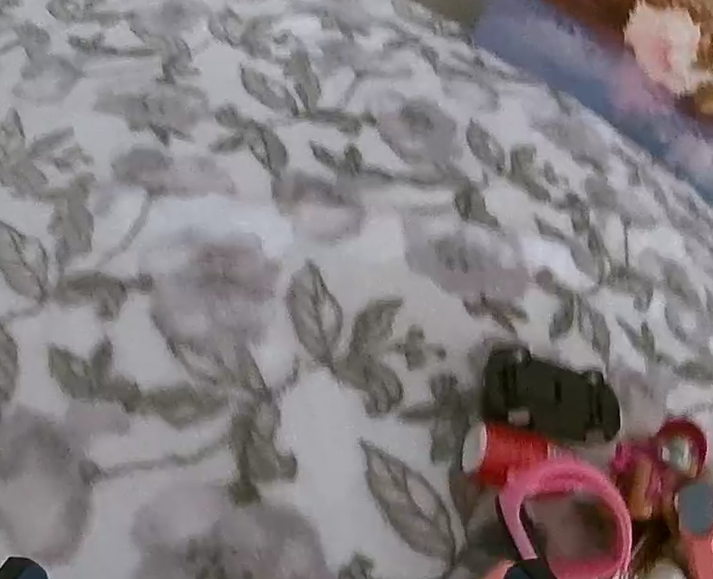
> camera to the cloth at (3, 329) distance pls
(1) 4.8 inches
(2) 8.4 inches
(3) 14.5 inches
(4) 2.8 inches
(2)
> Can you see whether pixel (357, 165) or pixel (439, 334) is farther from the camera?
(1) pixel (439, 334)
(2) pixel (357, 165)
(2)
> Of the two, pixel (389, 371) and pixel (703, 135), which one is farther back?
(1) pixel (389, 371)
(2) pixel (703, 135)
(2)
